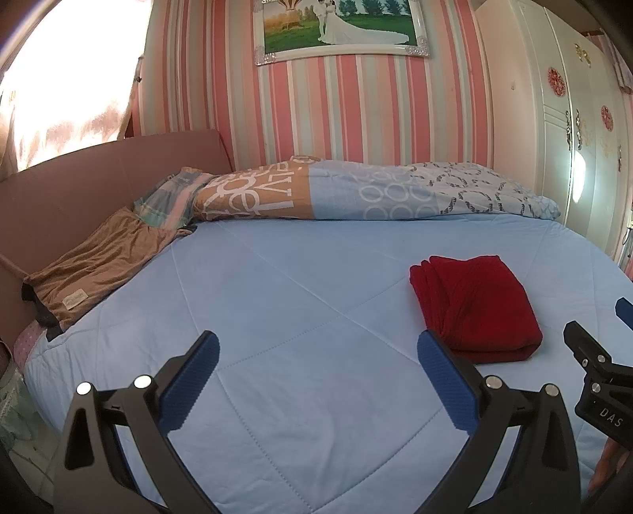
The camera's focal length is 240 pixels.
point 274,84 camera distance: 154 cm.
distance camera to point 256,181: 101 cm.
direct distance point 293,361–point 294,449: 15 cm.
